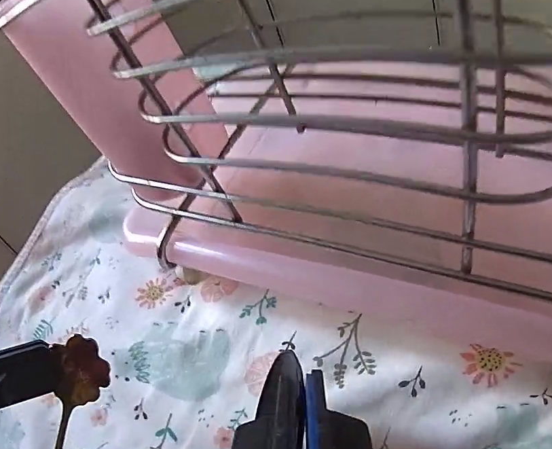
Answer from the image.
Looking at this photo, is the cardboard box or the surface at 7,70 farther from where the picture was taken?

I'd need a view that shows the cardboard box, and this one doesn't.

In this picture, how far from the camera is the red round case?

There isn't a red round case in this view.

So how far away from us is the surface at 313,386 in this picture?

11.0 cm.

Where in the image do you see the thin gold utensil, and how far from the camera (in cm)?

84,369, 14.1 cm

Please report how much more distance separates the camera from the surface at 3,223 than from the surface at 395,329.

61.4 cm.

